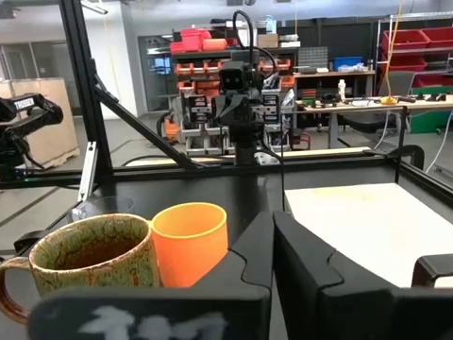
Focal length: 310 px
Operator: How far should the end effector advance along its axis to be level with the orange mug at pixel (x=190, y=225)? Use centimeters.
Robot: 24.3 centimeters along the approach axis.
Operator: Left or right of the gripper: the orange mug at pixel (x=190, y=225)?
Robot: I'm going with left.
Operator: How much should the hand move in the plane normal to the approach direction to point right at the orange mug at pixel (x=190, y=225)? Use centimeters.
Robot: The gripper should go 7.6 centimeters left and 14.3 centimeters down.
